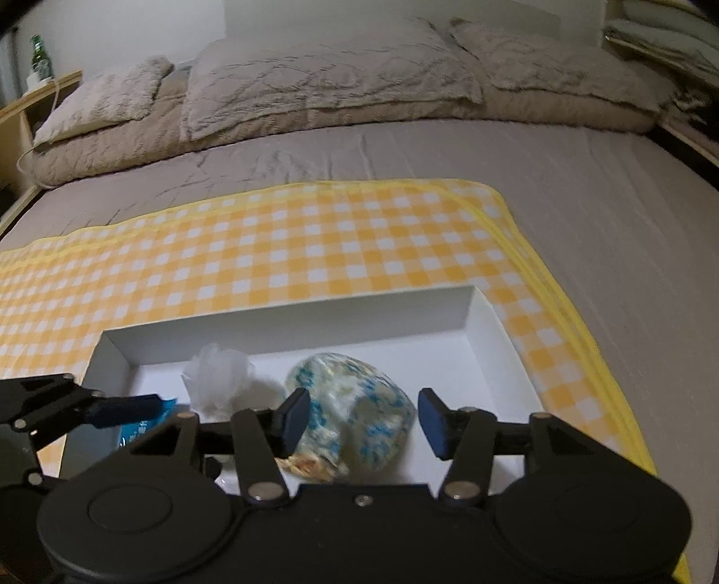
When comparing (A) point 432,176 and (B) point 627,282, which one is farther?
(A) point 432,176

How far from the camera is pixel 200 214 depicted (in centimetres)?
41.6

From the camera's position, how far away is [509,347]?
0.211 meters

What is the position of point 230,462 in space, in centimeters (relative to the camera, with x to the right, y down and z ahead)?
(-9.1, 9.9, 19.3)

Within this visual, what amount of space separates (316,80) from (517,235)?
55.7 cm

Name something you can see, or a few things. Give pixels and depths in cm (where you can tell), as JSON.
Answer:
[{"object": "green bottle", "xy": [38, 54]}, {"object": "pouch", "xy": [360, 412], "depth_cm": 18.8}]

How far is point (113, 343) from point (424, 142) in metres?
0.590

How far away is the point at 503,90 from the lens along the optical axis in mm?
648

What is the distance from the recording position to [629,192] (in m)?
0.470

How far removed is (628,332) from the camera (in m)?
0.272

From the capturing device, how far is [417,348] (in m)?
0.267

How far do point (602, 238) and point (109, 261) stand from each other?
69.0 centimetres

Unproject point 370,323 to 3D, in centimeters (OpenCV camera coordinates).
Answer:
(0.2, 0.9, 26.0)

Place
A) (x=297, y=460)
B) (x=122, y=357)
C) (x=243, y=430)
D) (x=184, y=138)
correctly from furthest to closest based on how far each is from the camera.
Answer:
(x=184, y=138) > (x=122, y=357) > (x=297, y=460) > (x=243, y=430)

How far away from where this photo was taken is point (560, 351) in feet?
0.858

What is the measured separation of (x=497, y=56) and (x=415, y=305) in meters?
0.844

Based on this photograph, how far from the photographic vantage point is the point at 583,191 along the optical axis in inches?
18.19

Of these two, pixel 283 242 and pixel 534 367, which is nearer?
pixel 534 367
